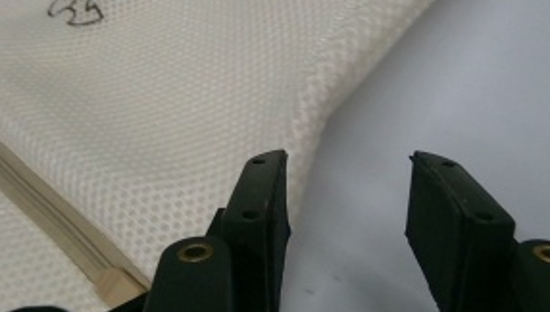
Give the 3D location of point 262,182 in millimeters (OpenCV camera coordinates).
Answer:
(-2, 6, 89)

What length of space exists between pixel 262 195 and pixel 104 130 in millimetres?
126

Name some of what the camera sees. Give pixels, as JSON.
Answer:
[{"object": "mesh", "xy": [145, 85]}]

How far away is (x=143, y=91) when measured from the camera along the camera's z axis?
197mm

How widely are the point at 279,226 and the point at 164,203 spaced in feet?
0.240

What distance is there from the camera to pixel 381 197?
0.143 m

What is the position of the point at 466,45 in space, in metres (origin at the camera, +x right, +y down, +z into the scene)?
(0.080, -0.046, 0.169)

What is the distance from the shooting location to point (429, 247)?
0.087 meters

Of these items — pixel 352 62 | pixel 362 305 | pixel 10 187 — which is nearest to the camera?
pixel 362 305

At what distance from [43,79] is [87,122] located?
5.3cm

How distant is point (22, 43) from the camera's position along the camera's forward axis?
0.244 m

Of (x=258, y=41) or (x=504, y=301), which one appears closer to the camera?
(x=504, y=301)

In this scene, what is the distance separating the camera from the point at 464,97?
0.156m

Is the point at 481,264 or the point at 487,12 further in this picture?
the point at 487,12

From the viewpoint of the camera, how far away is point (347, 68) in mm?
153

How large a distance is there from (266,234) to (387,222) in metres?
0.074

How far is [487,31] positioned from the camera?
17.0 cm

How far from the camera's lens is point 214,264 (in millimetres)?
68
